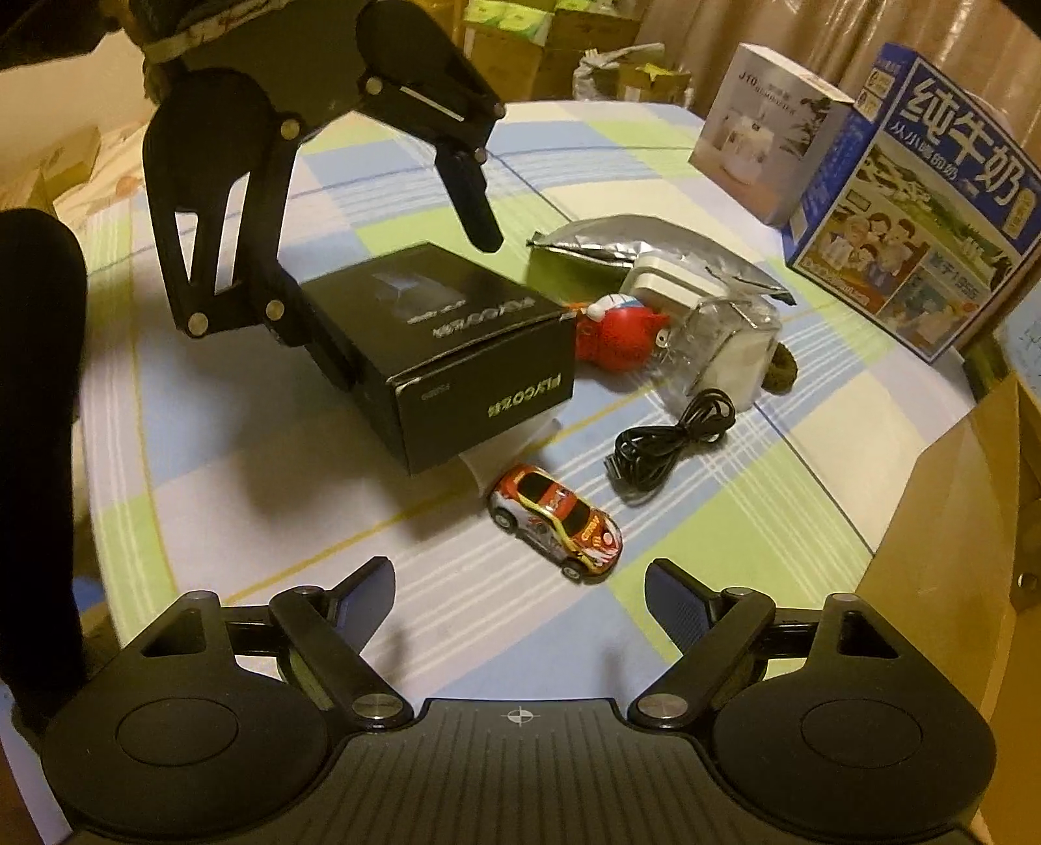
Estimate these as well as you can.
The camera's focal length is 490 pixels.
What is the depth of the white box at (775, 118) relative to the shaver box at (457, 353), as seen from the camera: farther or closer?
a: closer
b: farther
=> b
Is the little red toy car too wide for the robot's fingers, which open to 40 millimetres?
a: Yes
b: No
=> b
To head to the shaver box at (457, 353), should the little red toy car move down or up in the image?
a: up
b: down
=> a
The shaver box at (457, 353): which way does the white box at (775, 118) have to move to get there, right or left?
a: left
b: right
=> a
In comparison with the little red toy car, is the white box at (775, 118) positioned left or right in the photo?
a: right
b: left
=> a
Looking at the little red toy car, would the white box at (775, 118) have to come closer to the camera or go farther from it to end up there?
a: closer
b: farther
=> a
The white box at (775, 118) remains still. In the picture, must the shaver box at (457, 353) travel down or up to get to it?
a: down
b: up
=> b
